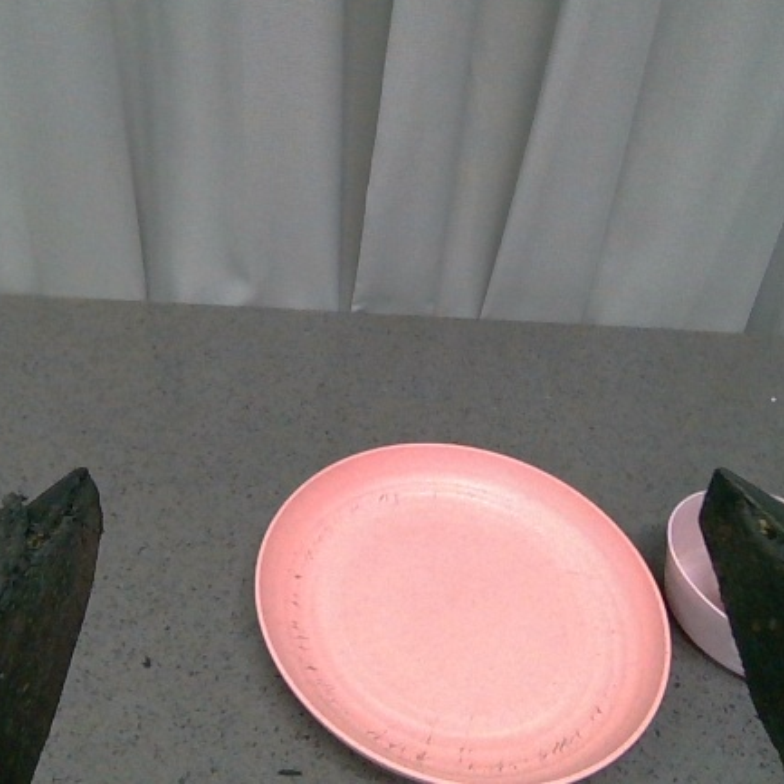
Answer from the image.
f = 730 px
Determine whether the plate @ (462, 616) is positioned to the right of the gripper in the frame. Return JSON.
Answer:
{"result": true}
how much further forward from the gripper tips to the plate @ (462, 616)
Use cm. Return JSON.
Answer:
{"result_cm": 20.3}
